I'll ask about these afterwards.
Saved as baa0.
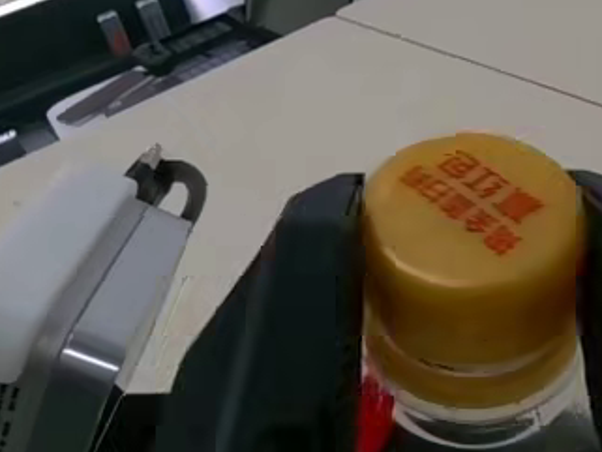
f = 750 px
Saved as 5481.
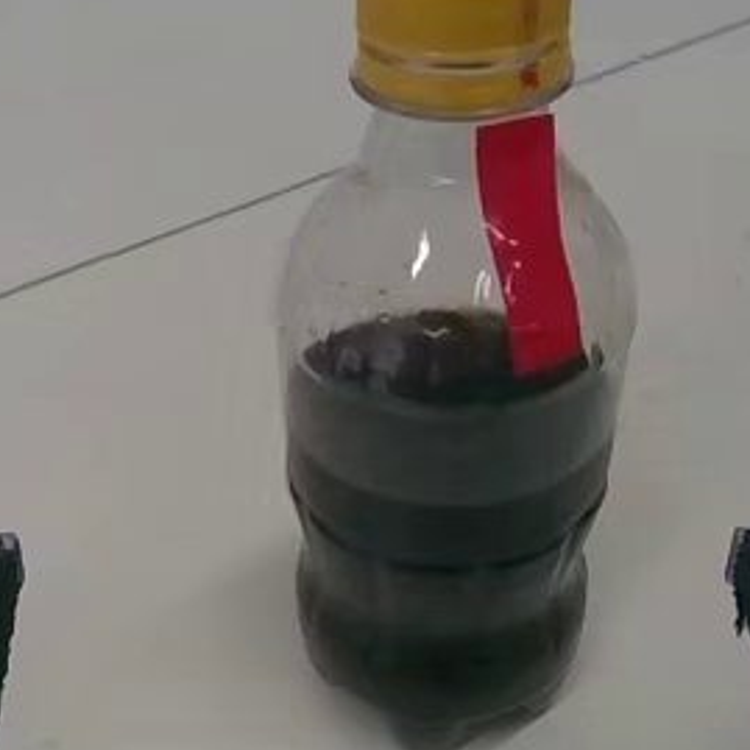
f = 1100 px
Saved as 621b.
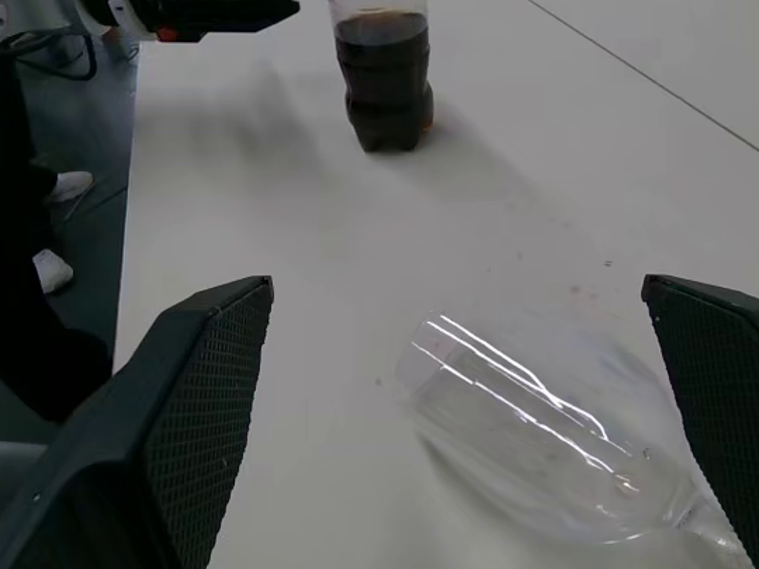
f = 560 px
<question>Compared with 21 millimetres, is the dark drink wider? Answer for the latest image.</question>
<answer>Yes</answer>
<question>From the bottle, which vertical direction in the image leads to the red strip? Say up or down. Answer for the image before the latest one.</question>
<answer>up</answer>
